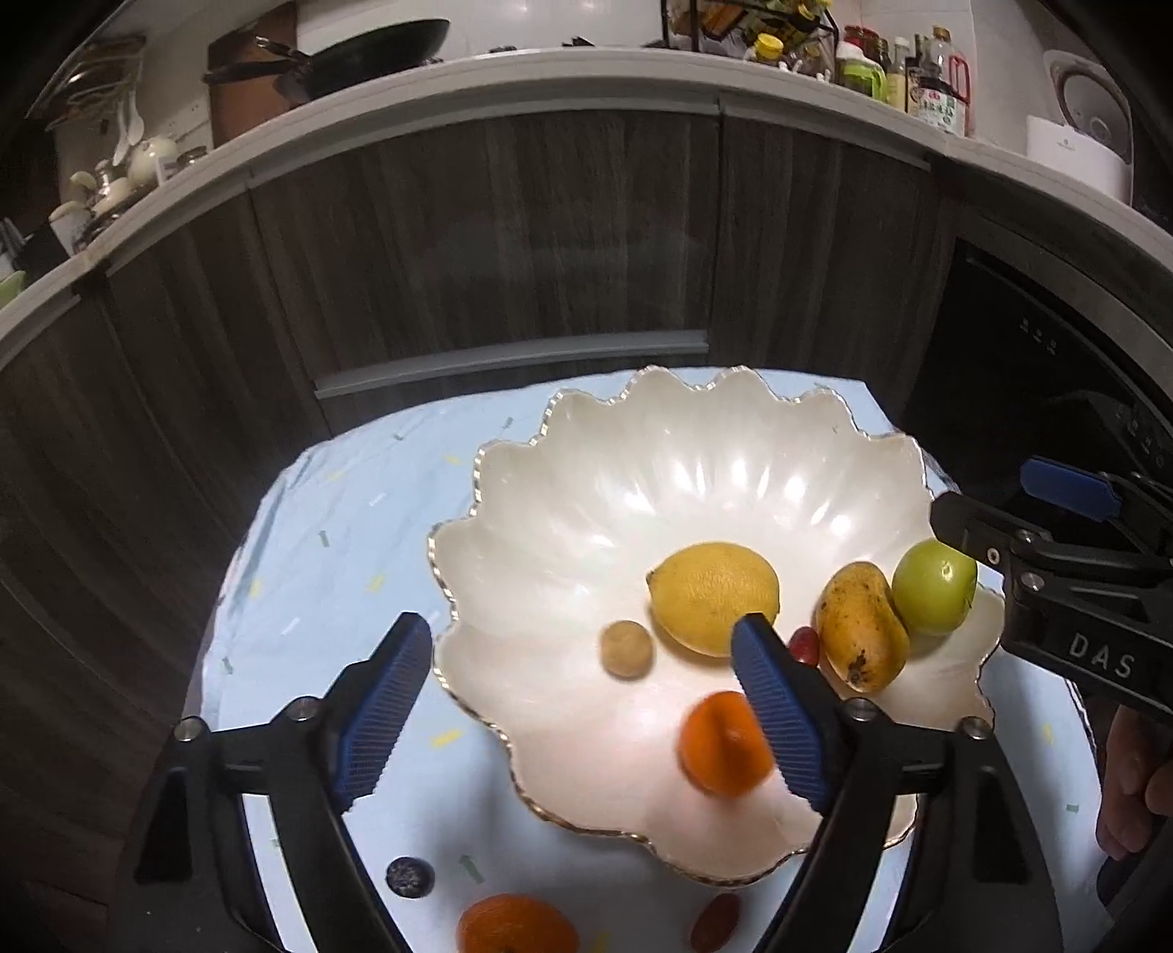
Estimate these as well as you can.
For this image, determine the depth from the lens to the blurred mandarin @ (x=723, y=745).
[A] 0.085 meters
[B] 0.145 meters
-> [B] 0.145 meters
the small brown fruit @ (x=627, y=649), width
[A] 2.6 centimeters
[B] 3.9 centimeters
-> [A] 2.6 centimeters
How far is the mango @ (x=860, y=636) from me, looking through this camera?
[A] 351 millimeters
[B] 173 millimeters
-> [B] 173 millimeters
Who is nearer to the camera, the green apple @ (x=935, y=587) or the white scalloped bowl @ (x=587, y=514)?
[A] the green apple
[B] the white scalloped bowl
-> [A] the green apple
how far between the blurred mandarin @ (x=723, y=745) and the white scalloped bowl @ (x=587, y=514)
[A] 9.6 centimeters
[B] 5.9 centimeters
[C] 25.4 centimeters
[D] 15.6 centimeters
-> [D] 15.6 centimeters
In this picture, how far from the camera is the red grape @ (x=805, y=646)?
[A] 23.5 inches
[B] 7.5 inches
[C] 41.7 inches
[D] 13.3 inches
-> [B] 7.5 inches
